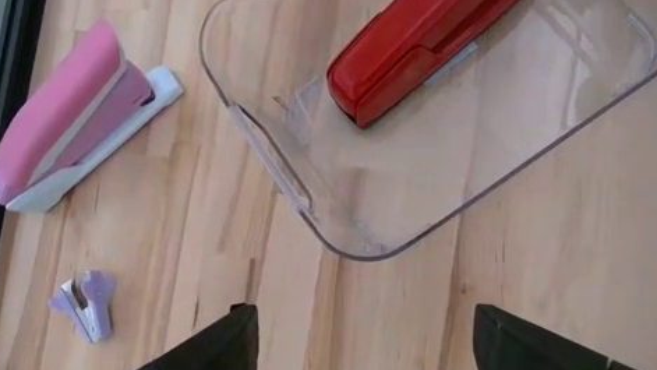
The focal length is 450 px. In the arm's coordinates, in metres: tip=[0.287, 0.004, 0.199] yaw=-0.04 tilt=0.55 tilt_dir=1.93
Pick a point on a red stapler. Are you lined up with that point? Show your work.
Red stapler: pixel (426, 27)
Going straight down, the gripper lands at: (415, 322)
Offset right in the image ≈ 0.015 m
Offset up in the image ≈ 0.176 m
Image right, in the arm's axes = (cos(yaw), sin(yaw)) = (cos(-0.04), sin(-0.04)) = (0.999, -0.040)
Image up, in the arm's axes = (-sin(yaw), cos(yaw)) = (0.040, 0.999)
Move = offset right × image right + offset up × image up = 0.015 × (0.999, -0.040) + 0.176 × (0.040, 0.999) = (0.022, 0.175) m
Goal = tip + move = (0.287, 0.004) + (0.022, 0.175) = (0.309, 0.179) m
Distance to move = √(0.022² + 0.175²) = 0.176 m
Lined up (within 0.02 m)? 0.176 ≥ 0.02, so no
